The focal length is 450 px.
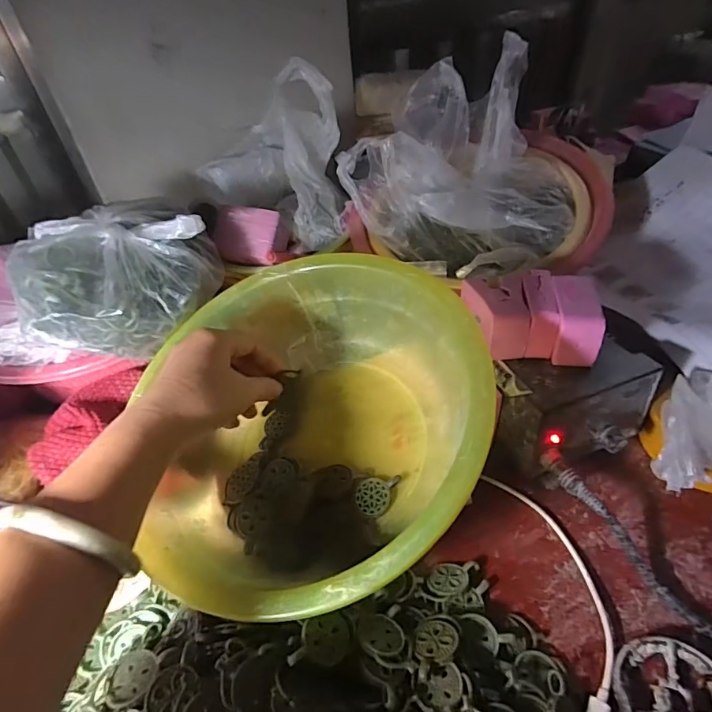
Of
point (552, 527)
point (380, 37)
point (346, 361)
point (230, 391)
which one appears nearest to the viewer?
point (230, 391)

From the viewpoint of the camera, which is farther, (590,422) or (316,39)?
(316,39)

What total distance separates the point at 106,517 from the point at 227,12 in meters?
1.055

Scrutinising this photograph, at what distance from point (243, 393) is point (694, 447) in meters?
0.325

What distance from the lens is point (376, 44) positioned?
1171 millimetres

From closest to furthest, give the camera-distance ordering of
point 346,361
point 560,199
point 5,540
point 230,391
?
point 5,540 → point 230,391 → point 346,361 → point 560,199

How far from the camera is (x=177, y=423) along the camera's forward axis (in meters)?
0.266

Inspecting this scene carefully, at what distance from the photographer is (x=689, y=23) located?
1396mm

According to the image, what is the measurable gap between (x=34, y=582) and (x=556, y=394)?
32.4 cm

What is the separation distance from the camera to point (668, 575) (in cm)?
32.6

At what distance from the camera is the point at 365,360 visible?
0.417 meters

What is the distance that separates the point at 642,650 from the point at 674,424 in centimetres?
15.4

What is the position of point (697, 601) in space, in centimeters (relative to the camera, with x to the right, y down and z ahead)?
(23.5, 16.9, 31.1)

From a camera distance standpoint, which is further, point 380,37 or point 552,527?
point 380,37

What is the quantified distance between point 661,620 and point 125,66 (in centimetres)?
114.5

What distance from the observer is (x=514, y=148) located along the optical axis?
0.472 meters

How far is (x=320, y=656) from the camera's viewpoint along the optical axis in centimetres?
26.0

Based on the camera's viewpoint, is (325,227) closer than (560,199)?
No

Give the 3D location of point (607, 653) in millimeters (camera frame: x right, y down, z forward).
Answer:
(159, 188, 286)

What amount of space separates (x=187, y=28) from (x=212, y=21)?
0.175 feet

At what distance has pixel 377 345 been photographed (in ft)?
1.362

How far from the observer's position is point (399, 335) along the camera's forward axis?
0.397 meters

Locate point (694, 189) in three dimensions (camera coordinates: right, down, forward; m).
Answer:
(0.364, -0.179, 0.486)
